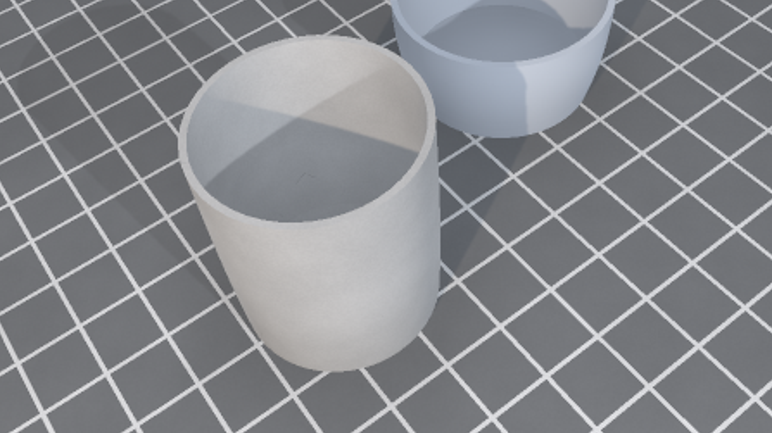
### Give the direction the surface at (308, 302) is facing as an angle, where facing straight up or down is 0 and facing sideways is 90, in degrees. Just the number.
89

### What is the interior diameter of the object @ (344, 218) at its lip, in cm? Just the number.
6.3

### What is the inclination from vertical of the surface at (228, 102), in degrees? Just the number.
0

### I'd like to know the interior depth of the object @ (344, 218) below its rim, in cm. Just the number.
7.6

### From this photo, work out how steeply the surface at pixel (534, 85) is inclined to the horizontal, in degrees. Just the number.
86

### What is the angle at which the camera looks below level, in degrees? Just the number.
54

